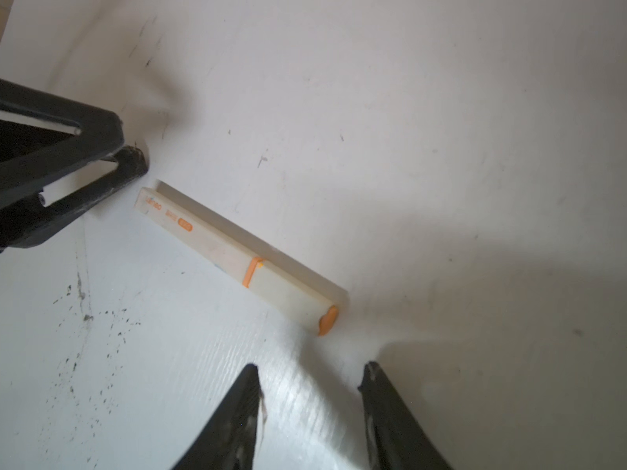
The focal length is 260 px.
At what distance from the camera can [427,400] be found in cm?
9.1

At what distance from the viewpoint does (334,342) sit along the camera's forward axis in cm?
10.6

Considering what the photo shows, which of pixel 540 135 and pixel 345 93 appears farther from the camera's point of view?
pixel 345 93

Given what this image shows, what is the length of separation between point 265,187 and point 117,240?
116 mm

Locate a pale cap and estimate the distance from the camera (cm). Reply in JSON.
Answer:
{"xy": [291, 297], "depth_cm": 11.1}

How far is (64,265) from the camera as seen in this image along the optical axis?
19.4 centimetres

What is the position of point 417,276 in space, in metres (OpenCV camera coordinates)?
(0.038, 0.014, 0.096)

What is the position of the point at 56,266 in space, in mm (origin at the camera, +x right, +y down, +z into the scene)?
(-195, 22, 199)

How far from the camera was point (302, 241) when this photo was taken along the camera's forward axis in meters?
0.115

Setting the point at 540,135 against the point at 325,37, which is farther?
the point at 325,37

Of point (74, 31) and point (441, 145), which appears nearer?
point (441, 145)

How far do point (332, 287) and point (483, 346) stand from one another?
5.4 centimetres

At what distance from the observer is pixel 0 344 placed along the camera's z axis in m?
0.223

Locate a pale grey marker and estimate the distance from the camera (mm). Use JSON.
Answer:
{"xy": [238, 257], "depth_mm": 117}

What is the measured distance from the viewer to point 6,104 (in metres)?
0.102

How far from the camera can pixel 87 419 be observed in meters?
0.164

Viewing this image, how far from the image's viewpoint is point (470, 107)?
0.307 feet

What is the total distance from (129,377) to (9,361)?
15.3cm

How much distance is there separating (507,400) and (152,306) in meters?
0.165
